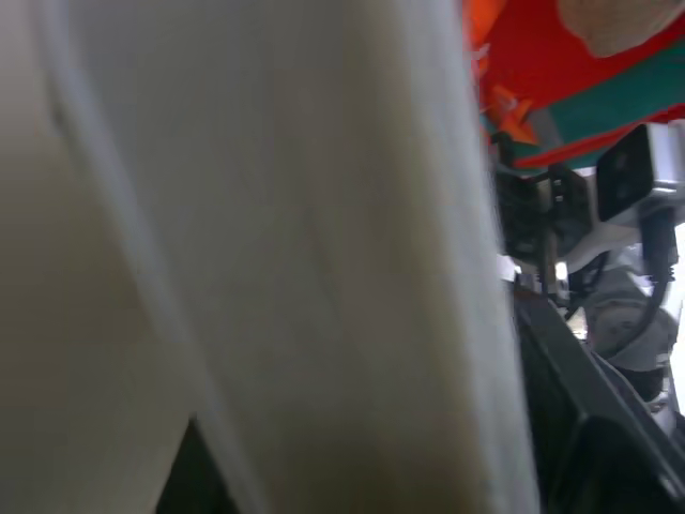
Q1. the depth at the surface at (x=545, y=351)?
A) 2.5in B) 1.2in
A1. A

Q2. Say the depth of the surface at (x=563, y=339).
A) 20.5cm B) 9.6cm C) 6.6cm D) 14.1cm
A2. C

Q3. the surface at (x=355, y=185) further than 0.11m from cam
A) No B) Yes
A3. A

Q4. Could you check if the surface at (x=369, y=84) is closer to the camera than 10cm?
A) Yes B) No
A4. A

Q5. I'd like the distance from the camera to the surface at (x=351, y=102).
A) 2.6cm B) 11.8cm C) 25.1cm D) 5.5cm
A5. D

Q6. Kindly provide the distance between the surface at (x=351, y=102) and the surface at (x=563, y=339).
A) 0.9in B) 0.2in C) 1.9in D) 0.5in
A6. C

